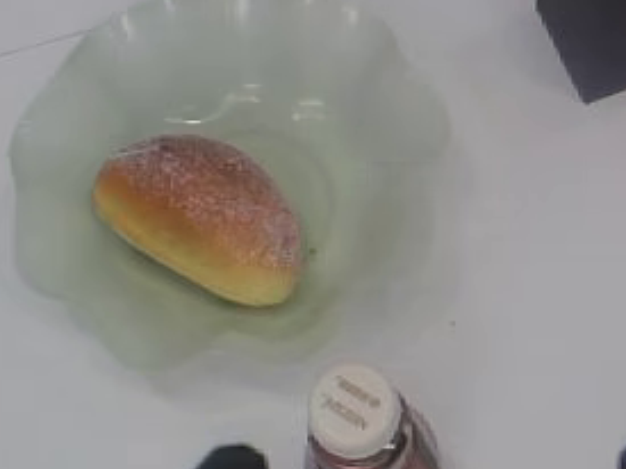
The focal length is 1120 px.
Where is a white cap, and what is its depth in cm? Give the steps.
Pixel: (356, 408)
Edges: (319, 379), (385, 445)
Size in pixels = √((385 - 319)² + (445 - 379)²) = 93 px
Real size ≈ 3.2 cm
Distance from the camera = focal length × real size / size in pixels = 1120 × 3.2 / 93 = 38.5 cm
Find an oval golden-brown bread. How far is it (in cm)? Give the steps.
Pixel: (194, 203)
Edges: (114, 155), (300, 266)
Size in pixels = √((300 - 114)² + (266 - 155)²) = 217 px
Real size ≈ 10.7 cm
Distance from the camera = focal length × real size / size in pixels = 1120 × 10.7 / 217 = 55.2 cm
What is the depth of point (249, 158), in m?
0.570
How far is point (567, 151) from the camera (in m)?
0.611
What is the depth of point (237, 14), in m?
0.602
